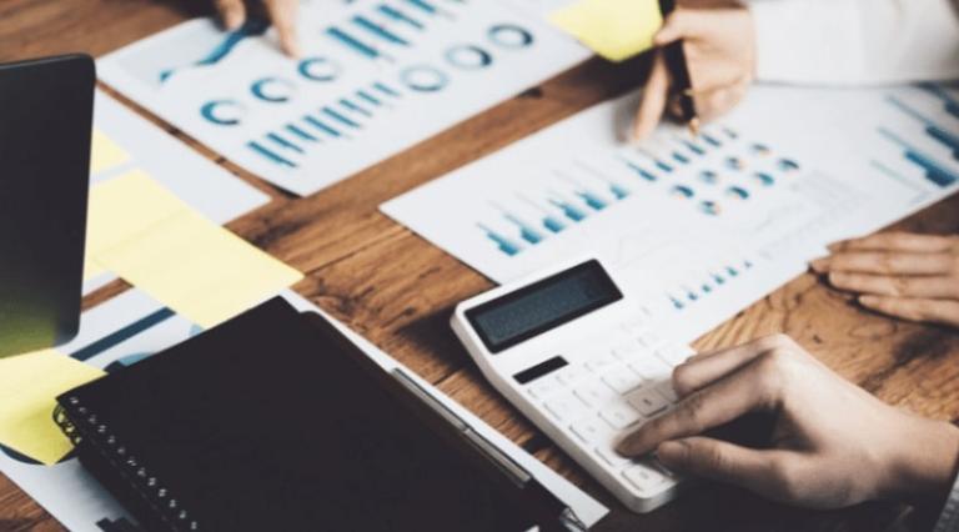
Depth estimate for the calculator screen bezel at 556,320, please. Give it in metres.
It's roughly 1.033 metres from the lens.
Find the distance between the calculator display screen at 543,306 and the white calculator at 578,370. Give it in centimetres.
About 4.5 centimetres apart.
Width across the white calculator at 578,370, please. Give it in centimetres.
8.9 centimetres wide.
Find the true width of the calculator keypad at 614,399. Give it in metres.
That'd be about 0.084 metres.
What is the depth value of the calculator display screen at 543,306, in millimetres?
The calculator display screen at 543,306 sits about 1039 millimetres away.
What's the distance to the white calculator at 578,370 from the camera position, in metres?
About 1.019 metres.
